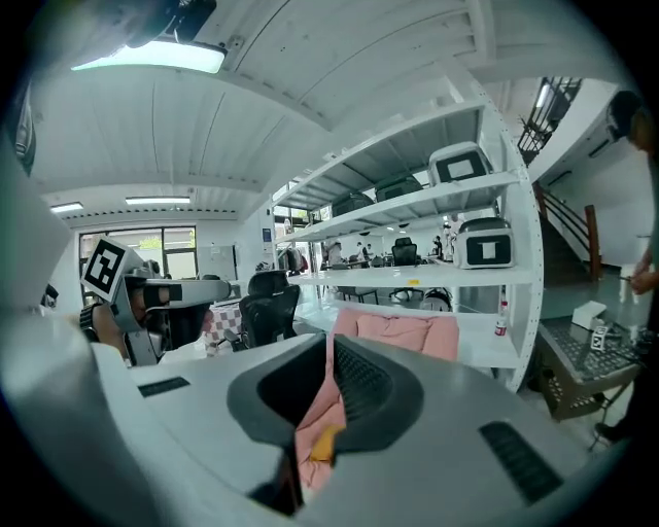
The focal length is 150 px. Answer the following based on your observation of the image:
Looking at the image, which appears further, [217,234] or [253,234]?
[253,234]

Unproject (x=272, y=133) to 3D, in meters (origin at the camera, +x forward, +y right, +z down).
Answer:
(1.588, -0.735, -1.620)

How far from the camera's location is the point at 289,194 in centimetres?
138.0

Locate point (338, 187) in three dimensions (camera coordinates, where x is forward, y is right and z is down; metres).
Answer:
(1.409, 0.079, -0.695)

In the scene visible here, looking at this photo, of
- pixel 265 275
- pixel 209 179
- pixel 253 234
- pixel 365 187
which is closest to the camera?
pixel 265 275

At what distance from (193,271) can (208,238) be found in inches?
39.38

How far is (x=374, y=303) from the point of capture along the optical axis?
6.368 ft

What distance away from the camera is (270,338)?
3.522 ft

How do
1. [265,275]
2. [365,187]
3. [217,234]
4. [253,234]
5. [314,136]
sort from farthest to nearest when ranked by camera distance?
[253,234] → [217,234] → [314,136] → [365,187] → [265,275]

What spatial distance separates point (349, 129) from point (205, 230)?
3.926 m

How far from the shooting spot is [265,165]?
2248 mm

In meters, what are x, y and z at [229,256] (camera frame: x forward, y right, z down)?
(3.616, -2.617, -0.085)

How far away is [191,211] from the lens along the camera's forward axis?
310.3 cm

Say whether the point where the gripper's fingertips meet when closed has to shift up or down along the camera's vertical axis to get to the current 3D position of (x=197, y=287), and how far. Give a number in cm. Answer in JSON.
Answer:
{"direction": "up", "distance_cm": 2.3}

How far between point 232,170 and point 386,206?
2695 mm

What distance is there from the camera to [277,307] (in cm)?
108.8

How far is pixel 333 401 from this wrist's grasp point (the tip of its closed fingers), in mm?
812

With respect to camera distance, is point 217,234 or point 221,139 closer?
point 221,139

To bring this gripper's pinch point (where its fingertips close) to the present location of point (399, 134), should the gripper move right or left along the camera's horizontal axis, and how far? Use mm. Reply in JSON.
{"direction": "right", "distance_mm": 383}

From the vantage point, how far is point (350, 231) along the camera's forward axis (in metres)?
1.519

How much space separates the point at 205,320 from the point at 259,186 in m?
3.305

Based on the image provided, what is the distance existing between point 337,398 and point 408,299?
7.054ft

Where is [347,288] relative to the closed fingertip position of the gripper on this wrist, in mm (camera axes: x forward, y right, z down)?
(1750, 219, 295)

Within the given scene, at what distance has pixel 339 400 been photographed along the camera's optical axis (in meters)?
0.624

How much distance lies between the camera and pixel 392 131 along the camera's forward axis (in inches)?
26.23

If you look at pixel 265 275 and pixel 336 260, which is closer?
pixel 265 275

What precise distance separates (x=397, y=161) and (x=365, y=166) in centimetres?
25.3
